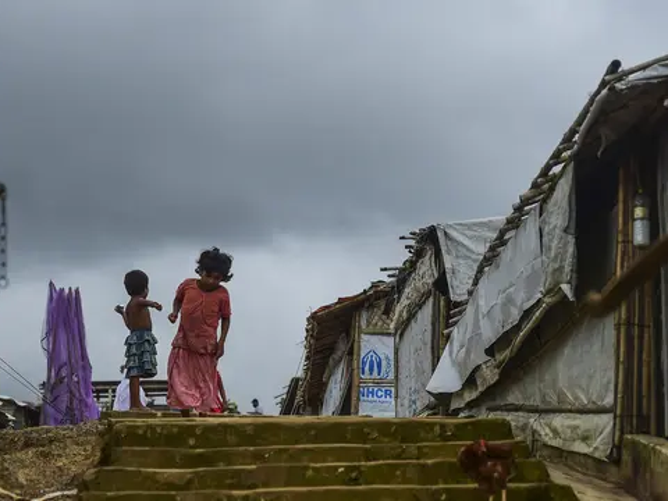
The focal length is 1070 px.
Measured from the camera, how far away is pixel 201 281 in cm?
1085

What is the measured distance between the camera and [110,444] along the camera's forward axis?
7876mm

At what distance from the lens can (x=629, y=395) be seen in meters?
8.83

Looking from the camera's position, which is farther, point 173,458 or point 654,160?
point 654,160

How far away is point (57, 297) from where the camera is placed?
16.6 meters

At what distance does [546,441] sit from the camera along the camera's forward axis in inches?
426

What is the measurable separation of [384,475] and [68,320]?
9.77 m

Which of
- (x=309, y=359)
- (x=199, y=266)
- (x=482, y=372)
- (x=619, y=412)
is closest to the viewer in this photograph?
(x=619, y=412)

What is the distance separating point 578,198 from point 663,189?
170 cm

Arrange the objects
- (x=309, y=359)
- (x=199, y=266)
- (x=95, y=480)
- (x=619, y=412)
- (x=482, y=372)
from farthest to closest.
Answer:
(x=309, y=359) → (x=482, y=372) → (x=199, y=266) → (x=619, y=412) → (x=95, y=480)

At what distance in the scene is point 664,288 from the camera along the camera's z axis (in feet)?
28.6

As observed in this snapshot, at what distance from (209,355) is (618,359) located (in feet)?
13.5

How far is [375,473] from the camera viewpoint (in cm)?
787

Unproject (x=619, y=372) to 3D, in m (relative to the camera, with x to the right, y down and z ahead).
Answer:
(2.33, 0.99, 8.86)

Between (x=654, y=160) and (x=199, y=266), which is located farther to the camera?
(x=199, y=266)

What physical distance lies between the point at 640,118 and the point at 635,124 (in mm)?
136

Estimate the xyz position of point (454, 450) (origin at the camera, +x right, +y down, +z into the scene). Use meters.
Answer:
(0.92, 1.53, 8.25)

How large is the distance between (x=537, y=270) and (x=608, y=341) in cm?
152

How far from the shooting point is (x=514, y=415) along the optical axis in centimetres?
1250

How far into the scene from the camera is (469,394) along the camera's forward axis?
14502 mm

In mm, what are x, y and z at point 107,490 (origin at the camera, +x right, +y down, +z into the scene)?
(-1579, 1677, 7429)

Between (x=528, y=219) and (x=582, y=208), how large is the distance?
649mm
